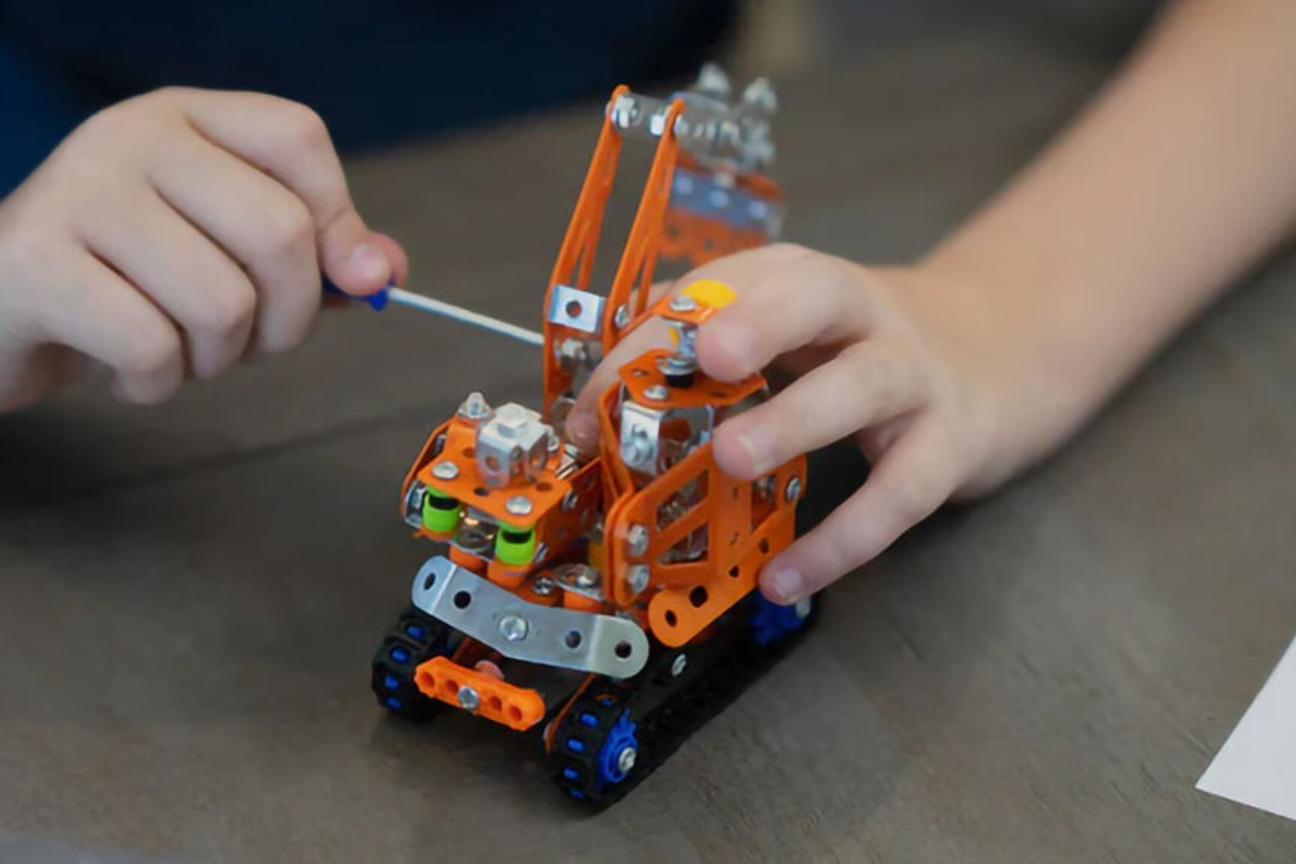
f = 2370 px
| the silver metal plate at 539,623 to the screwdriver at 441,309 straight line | 9.4 centimetres. |
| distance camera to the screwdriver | 50.4 centimetres. |
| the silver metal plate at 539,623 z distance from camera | 44.0 centimetres. |
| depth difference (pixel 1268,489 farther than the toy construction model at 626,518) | 10.5 centimetres. |
